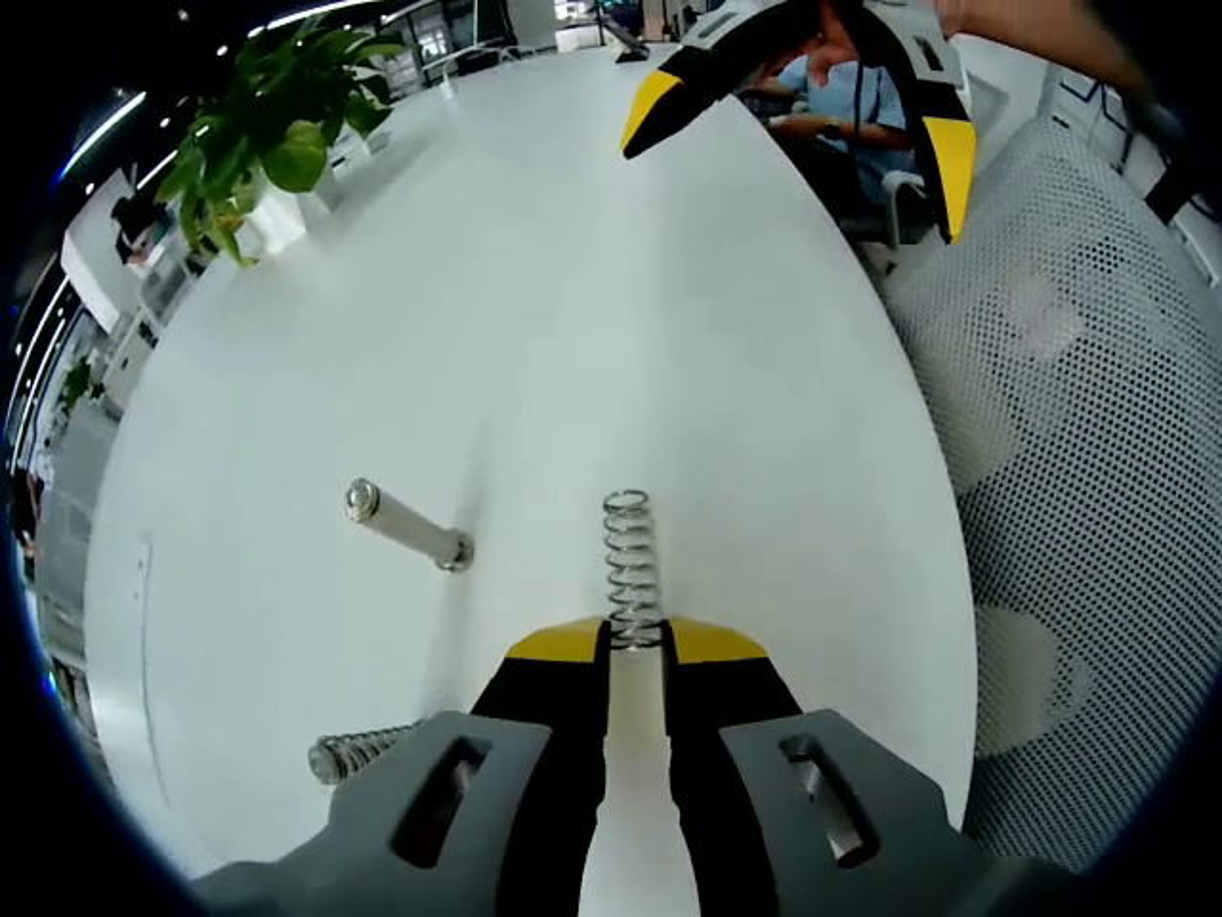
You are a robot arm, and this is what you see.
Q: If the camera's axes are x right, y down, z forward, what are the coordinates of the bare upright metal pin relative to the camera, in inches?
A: (-2.5, 0.9, 4.1)
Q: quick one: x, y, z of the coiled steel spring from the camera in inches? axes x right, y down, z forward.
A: (0.0, 1.4, 5.3)
